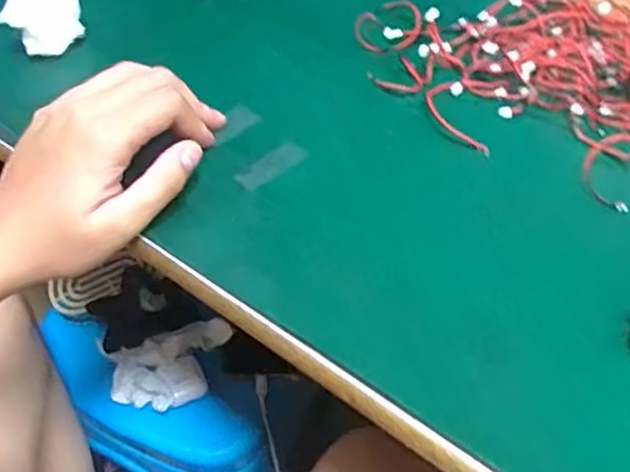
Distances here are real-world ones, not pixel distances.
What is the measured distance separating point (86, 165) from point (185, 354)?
0.362 m

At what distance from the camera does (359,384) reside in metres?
0.257

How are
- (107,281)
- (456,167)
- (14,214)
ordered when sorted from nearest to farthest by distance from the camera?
(14,214)
(456,167)
(107,281)

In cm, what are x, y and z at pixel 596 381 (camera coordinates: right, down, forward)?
(11.9, 6.3, 29.2)

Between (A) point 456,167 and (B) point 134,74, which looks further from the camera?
(A) point 456,167

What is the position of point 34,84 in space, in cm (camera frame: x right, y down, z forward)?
(-17.5, -9.5, 38.1)

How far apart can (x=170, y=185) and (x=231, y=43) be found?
0.151m

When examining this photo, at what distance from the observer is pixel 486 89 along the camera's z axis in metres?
0.374

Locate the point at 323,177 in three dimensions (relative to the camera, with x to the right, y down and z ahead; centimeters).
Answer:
(0.3, -3.0, 32.9)

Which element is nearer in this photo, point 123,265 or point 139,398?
point 139,398

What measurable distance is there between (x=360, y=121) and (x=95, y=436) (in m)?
0.438

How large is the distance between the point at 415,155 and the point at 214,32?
16.1 cm

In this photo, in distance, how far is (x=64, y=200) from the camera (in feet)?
0.888

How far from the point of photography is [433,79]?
0.375 m

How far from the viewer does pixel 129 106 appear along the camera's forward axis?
28.9 centimetres

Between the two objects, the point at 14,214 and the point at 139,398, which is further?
the point at 139,398

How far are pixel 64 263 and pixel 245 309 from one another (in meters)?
0.086

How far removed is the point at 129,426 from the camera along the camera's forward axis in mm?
586

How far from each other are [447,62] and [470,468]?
23.5 cm

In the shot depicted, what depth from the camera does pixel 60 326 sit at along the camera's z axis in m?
0.621

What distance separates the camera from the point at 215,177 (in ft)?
1.062

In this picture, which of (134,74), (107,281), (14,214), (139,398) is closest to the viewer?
(14,214)

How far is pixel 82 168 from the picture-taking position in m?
0.271
